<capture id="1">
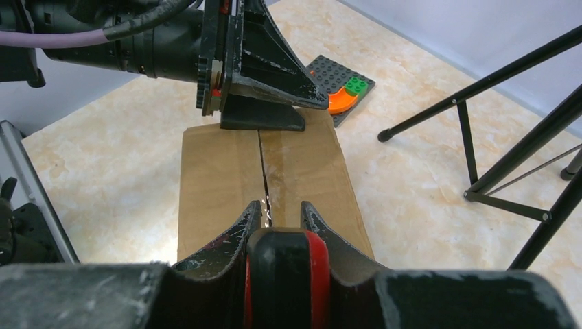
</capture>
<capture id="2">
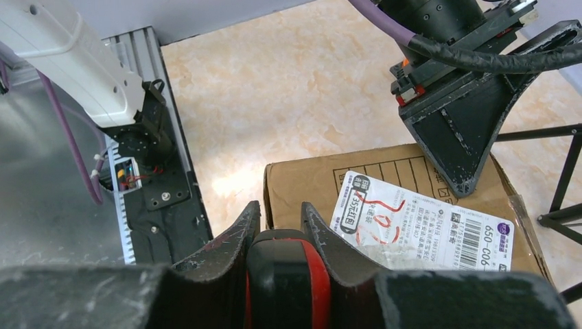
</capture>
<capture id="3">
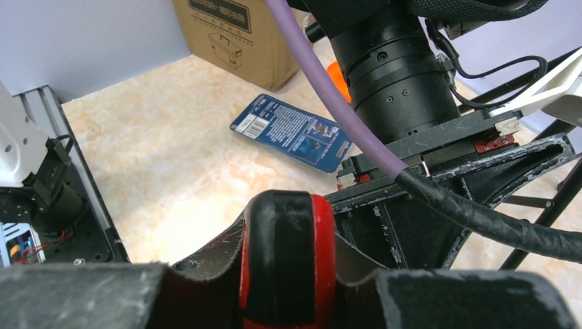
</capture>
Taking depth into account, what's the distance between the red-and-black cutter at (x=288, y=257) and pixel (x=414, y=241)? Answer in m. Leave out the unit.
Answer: 0.089
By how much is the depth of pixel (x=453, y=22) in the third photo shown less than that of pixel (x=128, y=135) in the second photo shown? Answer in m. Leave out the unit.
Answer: 0.216
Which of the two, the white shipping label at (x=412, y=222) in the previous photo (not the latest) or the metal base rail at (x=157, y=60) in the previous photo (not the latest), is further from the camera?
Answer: metal base rail
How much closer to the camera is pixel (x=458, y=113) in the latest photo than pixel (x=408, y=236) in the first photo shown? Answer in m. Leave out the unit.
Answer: 0.242
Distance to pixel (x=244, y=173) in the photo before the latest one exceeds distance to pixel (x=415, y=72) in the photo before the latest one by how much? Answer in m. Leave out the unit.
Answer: 0.295
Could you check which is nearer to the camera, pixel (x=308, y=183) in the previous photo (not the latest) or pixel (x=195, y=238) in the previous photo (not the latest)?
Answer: pixel (x=308, y=183) in the previous photo (not the latest)
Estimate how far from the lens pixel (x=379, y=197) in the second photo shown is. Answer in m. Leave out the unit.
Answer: 0.224
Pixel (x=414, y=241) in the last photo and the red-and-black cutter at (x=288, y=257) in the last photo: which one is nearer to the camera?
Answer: red-and-black cutter at (x=288, y=257) in the last photo
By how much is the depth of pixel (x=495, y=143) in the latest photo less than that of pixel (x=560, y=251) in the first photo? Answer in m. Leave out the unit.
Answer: 0.244
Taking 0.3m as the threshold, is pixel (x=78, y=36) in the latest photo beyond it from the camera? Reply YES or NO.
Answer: YES
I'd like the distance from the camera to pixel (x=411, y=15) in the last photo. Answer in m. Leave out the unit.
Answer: 0.174
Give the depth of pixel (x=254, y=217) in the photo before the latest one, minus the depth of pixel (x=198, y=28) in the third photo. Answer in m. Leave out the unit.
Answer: -0.443
